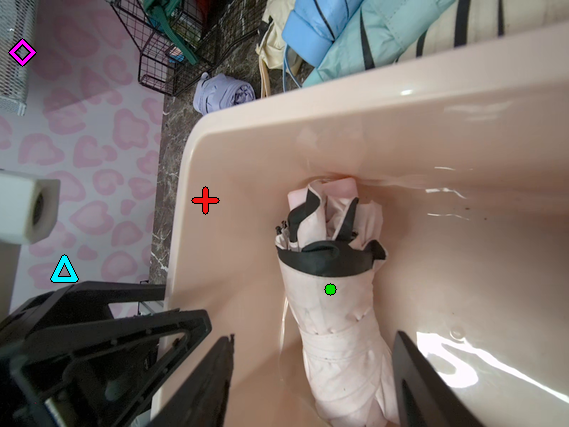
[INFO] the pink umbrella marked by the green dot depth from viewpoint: 147 millimeters.
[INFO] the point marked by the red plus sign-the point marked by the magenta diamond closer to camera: The point marked by the red plus sign.
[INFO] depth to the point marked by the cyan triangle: 548 millimeters.
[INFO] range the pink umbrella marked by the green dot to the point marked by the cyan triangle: 647 millimeters.
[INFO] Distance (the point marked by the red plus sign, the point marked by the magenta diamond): 488 millimeters.
